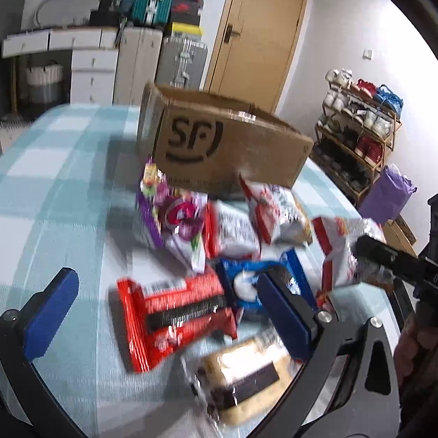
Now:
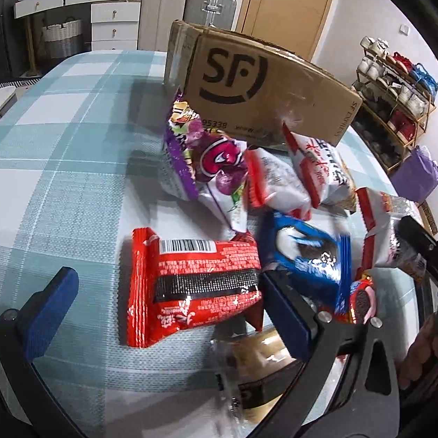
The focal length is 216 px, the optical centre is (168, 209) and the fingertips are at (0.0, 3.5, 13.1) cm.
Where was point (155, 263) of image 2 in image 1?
[141, 305]
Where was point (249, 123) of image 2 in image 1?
[208, 178]
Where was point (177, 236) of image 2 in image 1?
[152, 278]
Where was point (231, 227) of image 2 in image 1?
[192, 269]
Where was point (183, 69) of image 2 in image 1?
[152, 135]
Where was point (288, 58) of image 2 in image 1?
[240, 120]
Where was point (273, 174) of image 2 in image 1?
[225, 228]
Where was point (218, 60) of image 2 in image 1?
[180, 127]
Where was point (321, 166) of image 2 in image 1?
[272, 210]
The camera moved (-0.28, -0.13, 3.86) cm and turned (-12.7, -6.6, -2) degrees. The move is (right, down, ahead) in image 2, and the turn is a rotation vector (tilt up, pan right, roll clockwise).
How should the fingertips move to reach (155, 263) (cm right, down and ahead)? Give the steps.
Same point in image 1: (141, 305)
Lens distortion: too large to triangulate
Estimated depth ≈ 11.1 cm
Right of the camera = (x - centre x) · depth / focal length = (155 - 168) · 11.1 / 216 = -0.7 cm
Down from the camera = (y - centre y) · depth / focal length = (263 - 209) · 11.1 / 216 = 2.8 cm
From the fingertips = (right, down, depth) - fingertips = (-0.7, 2.8, 11.1) - (0.0, 3.5, 13.1) = (-0.7, -0.7, -2.0) cm
If I closed now, would that point be between the fingertips? maybe
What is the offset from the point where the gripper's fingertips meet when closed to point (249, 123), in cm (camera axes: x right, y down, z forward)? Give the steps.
Same point in image 1: (208, 178)
Lens distortion: too large to triangulate
Estimated depth ≈ 20.5 cm
Right of the camera ≈ 8.6 cm
Down from the camera ≈ -9.1 cm
From the fingertips = (right, down, depth) - fingertips = (8.6, -9.1, 20.5) - (0.0, 3.5, 13.1) = (8.6, -12.6, 7.4) cm
If I closed now, would that point be between the fingertips? no
